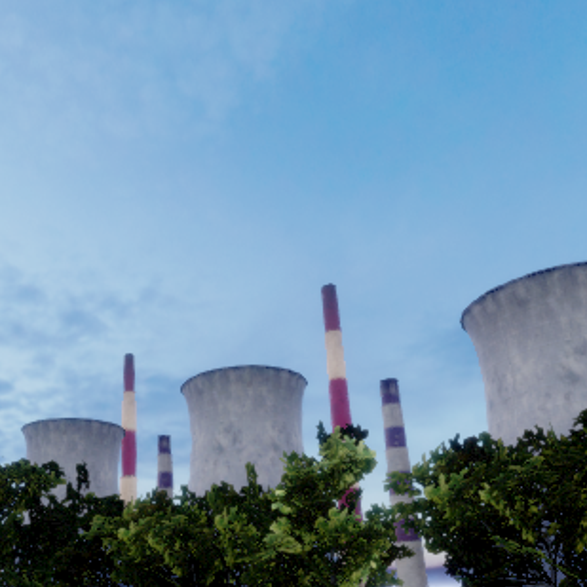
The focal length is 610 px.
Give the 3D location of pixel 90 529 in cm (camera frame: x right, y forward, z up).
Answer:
(-783, 2126, -914)

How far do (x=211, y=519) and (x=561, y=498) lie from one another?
947cm

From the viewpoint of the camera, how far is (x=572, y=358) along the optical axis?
8309 cm

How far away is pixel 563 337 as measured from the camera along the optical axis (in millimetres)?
84678

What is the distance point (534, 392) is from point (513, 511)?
76.4 meters

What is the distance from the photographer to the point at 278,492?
509 inches

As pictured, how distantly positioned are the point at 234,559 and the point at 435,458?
5520 mm

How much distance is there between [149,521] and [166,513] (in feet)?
5.77

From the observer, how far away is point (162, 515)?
14.6m

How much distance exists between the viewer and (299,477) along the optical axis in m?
13.1

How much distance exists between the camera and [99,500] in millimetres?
21825

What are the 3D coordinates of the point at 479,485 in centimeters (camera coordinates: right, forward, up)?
(385, 1295, -418)

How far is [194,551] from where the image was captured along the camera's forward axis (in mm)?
13703

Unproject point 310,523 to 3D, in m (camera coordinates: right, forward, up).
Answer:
(0.37, 13.14, -5.27)

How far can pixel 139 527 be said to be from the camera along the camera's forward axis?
45.2 ft

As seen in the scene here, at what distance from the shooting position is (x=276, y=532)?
13268 millimetres
